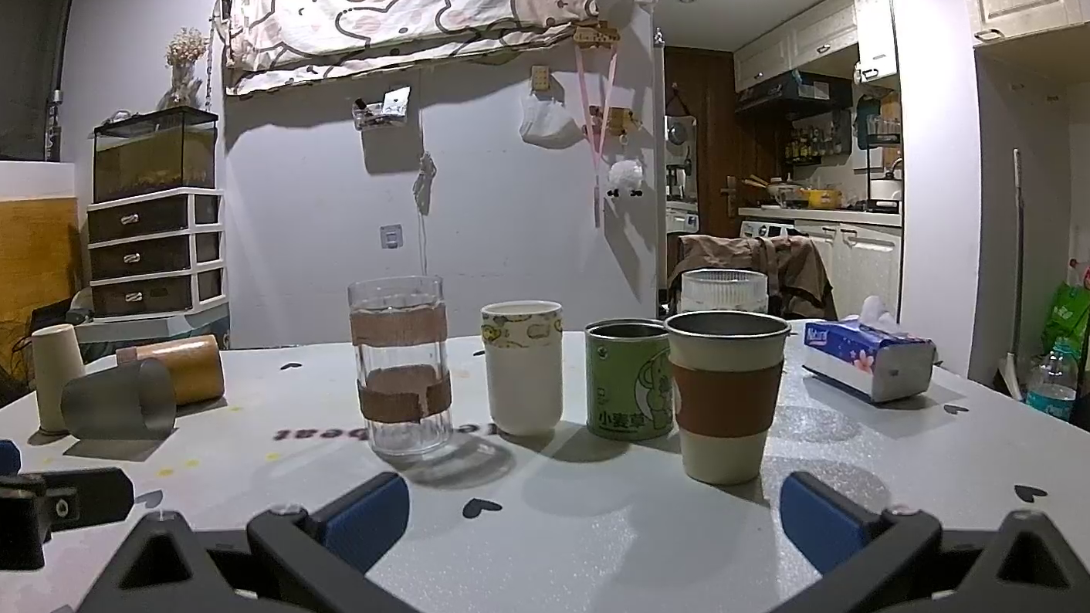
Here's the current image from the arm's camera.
(1) How wide is the beige cup at pixel (x=726, y=357), for grasping purposes?
Solution: approximately 2.6 inches
(2) Tell me the distance from the camera to the beige cup at pixel (x=726, y=357).
Solution: approximately 13.3 inches
(3) Longest visible extent of the beige cup at pixel (x=726, y=357)?
Solution: approximately 4.7 inches
